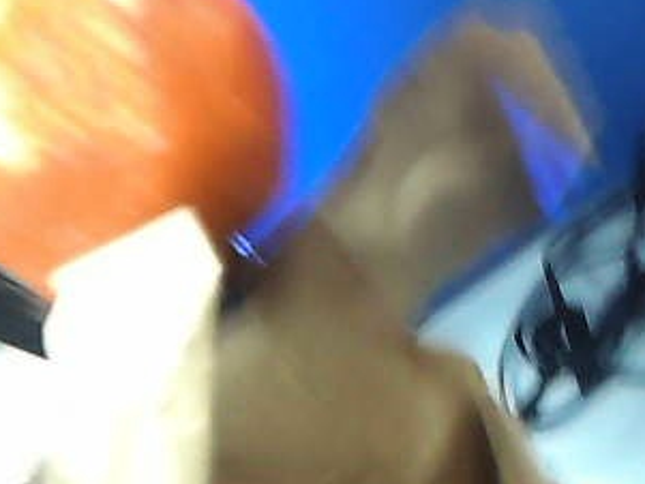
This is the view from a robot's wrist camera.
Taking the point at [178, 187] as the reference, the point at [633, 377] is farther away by 350 mm.
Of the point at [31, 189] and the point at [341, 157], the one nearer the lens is the point at [31, 189].
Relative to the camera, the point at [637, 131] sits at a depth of 593 mm.
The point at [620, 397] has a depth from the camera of 517 mm.
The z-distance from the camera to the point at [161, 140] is 166 mm.
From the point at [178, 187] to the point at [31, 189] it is 26 mm.
